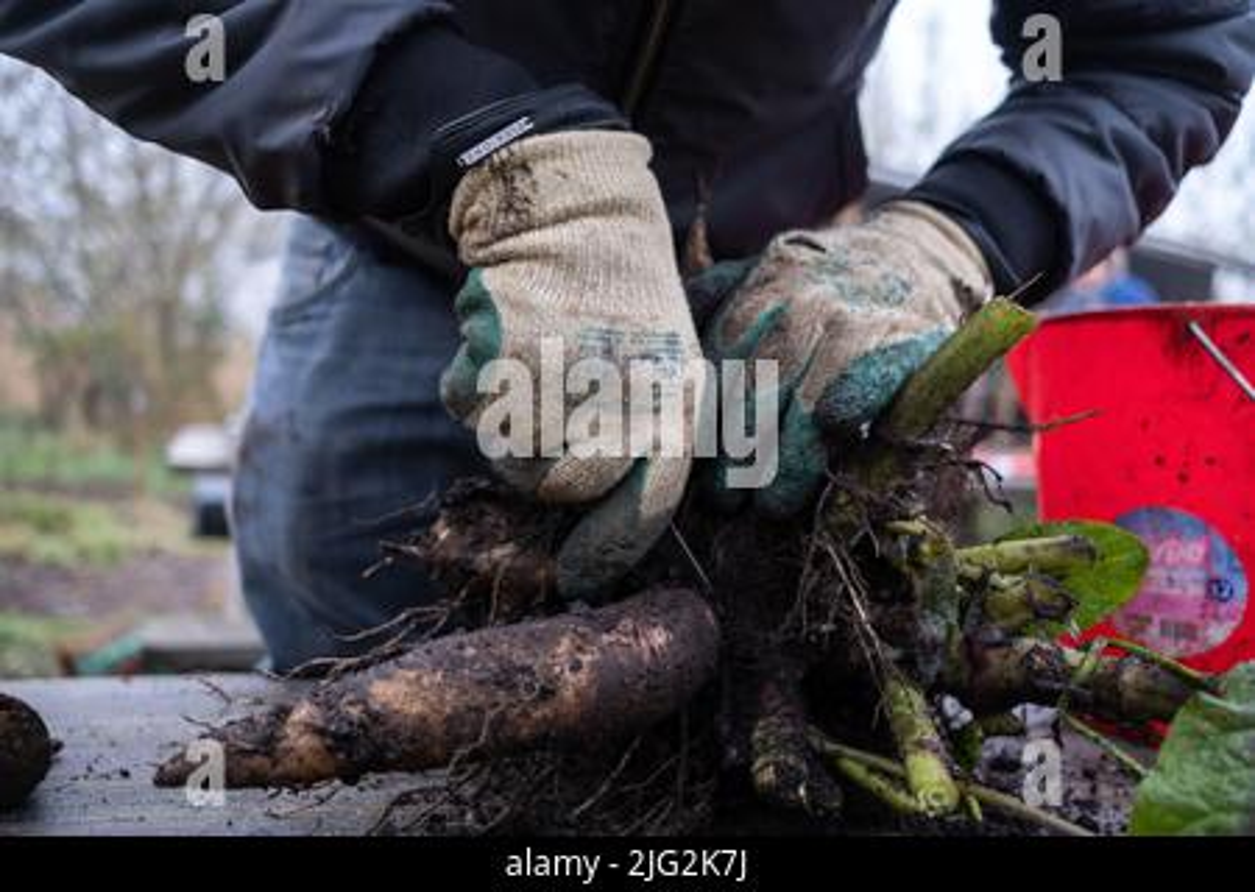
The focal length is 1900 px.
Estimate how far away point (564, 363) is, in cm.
72.6
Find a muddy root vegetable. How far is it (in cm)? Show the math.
Position in the image: (486, 695)
Edges: (157, 773), (715, 639)
Apparent span = sqrt((715 - 157)^2 + (773 - 639)^2) = 574 px
Real span: about 20.4 cm
Depth = focal length * real span / apparent span = 1900 * 20.4 / 574 = 67.5 cm
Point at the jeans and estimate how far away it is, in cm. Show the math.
Position in the image: (344, 441)
Edges: (310, 659), (366, 252)
Apparent span = sqrt((366 - 310)^2 + (659 - 252)^2) = 411 px
Real span: about 23.6 cm
Depth = focal length * real span / apparent span = 1900 * 23.6 / 411 = 109.1 cm
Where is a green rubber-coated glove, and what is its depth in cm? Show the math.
Position in the image: (587, 305)
Edges: (548, 137), (614, 578)
Apparent span = sqrt((614 - 548)^2 + (578 - 137)^2) = 446 px
Real span: about 17.4 cm
Depth = focal length * real span / apparent span = 1900 * 17.4 / 446 = 74.1 cm
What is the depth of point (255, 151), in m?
0.76
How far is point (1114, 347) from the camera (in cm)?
89.1
